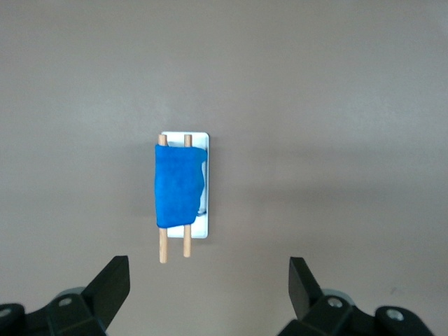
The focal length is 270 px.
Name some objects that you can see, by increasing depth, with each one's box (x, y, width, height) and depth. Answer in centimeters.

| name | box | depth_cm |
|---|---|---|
| wooden stick | [158, 134, 10, 130] | 46.9 |
| blue cloth | [155, 145, 52, 83] | 49.2 |
| wooden stick | [183, 134, 9, 124] | 49.4 |
| white rectangular tray | [162, 132, 47, 107] | 59.7 |

